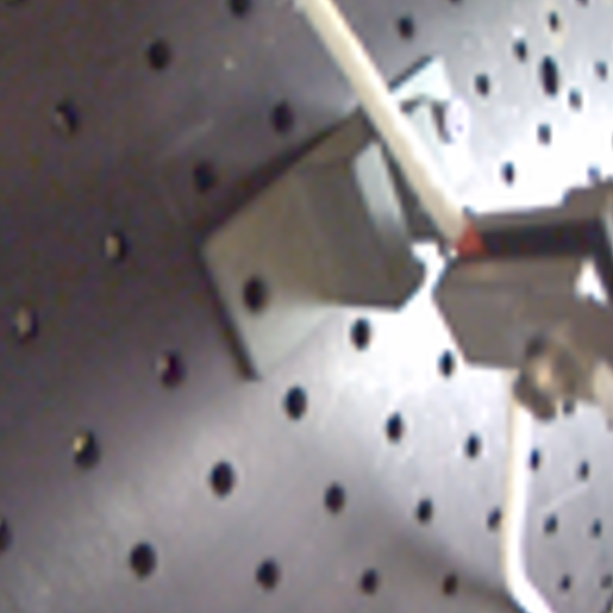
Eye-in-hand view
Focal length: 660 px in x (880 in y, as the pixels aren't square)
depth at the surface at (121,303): 14.6 cm
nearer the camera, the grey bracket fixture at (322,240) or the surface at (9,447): the surface at (9,447)
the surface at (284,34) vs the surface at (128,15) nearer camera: the surface at (128,15)
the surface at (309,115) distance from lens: 17.2 cm
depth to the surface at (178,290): 15.4 cm
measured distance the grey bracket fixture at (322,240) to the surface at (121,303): 5.3 cm
